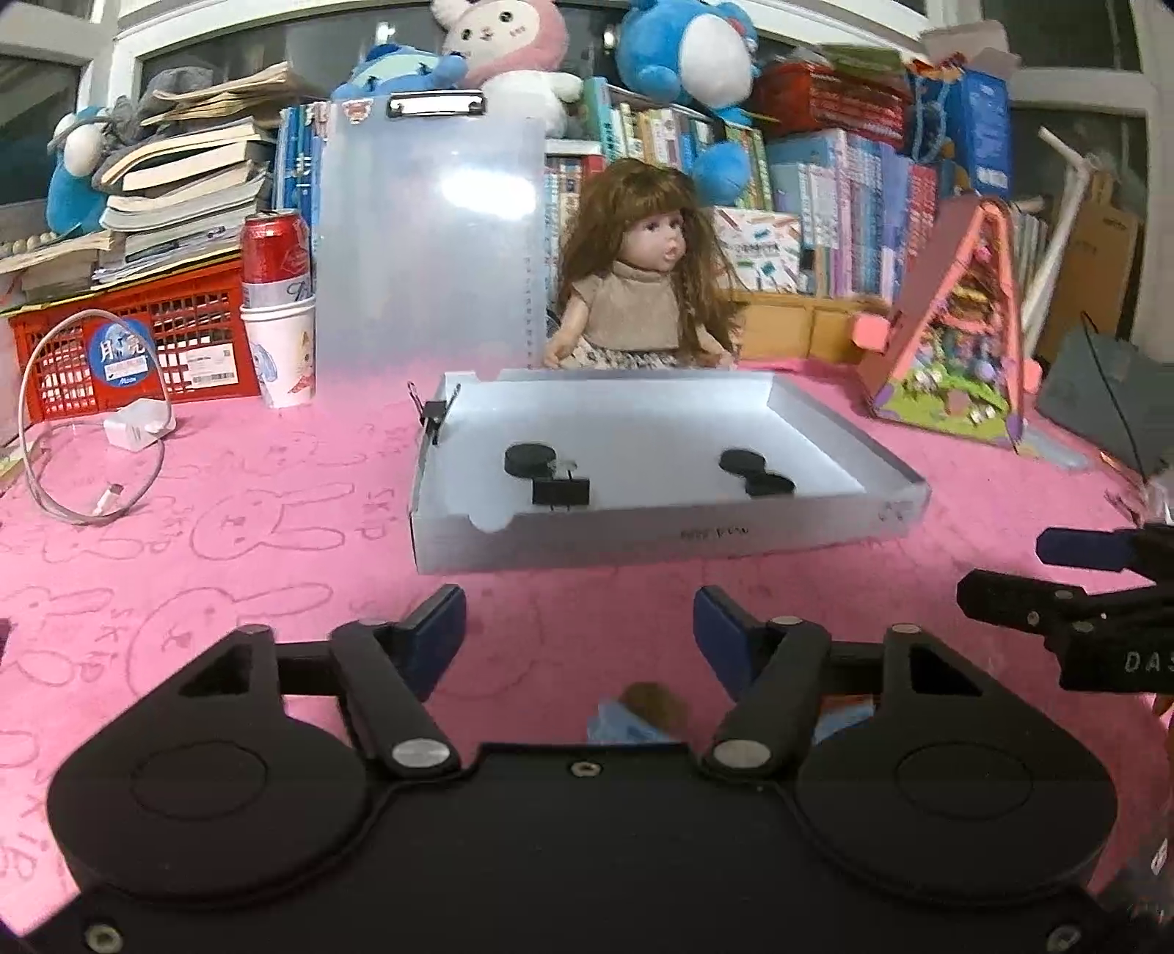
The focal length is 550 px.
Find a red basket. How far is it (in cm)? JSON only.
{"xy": [133, 346], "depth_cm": 44.6}
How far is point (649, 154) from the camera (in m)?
0.58
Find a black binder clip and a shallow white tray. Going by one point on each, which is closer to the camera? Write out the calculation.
Black binder clip: at (562, 490), depth ≈ 31.6 cm
Shallow white tray: at (661, 533), depth ≈ 26.8 cm
Comparison: 26.8 < 31.6
Answer: shallow white tray
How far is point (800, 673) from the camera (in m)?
0.08
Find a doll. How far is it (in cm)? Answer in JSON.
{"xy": [646, 294], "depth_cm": 50.9}
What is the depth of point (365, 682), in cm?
7.5
